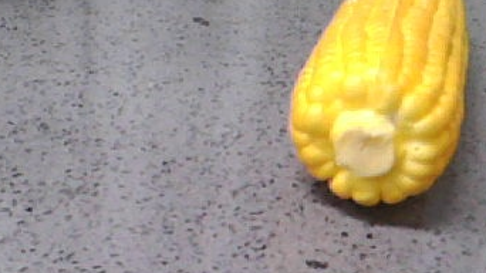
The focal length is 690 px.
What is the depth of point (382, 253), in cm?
20.3
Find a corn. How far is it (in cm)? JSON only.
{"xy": [387, 73], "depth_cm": 19.2}
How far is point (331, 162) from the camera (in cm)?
20.6
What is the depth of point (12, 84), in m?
0.26
